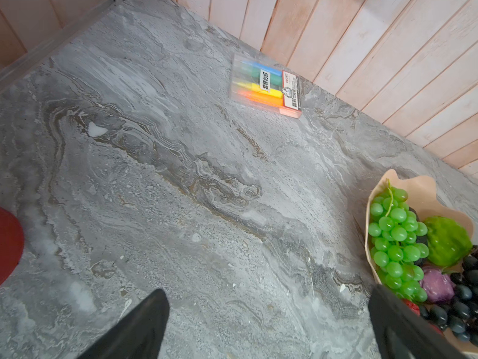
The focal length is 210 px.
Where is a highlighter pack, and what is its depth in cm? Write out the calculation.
Position in the image: (264, 87)
Opposite edges: (231, 75), (299, 95)
Apparent span = sqrt((299 - 231)^2 + (95 - 75)^2) = 71 px
Real span: about 13.2 cm
Depth = focal length * real span / apparent span = 210 * 13.2 / 71 = 39.0 cm
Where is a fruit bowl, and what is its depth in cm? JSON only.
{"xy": [419, 187], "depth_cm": 35.1}
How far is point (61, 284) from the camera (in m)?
0.194
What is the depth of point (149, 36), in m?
0.345
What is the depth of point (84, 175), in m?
0.235
